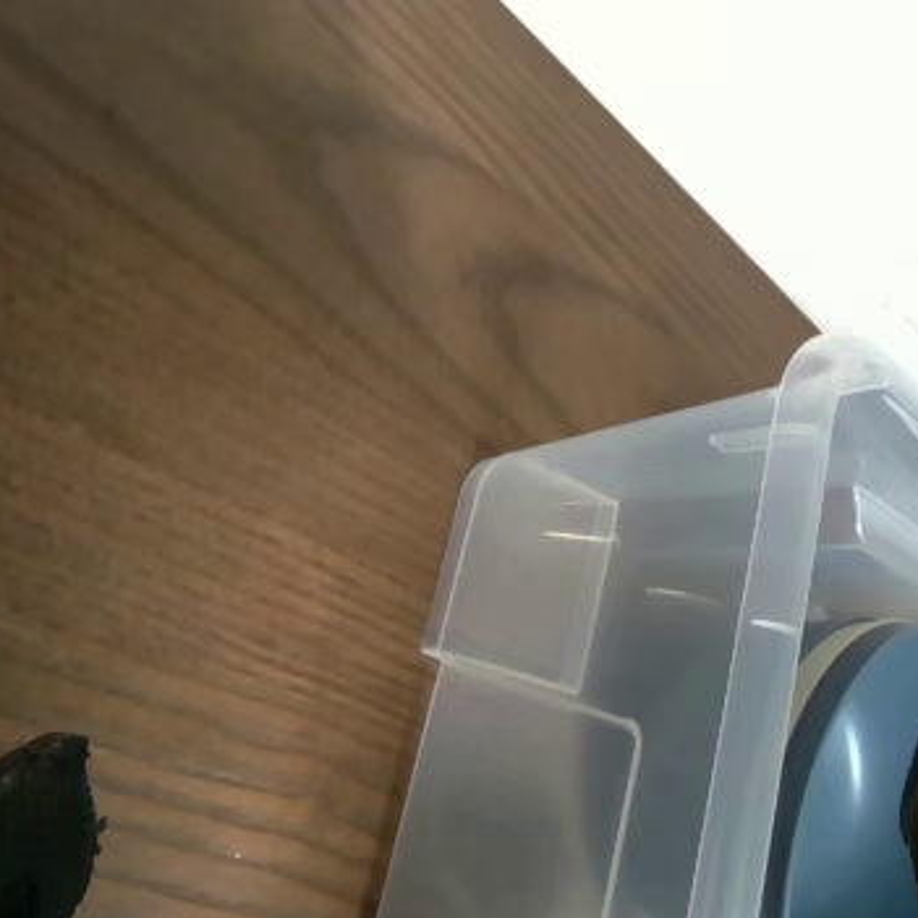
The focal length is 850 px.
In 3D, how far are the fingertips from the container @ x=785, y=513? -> 112 millimetres
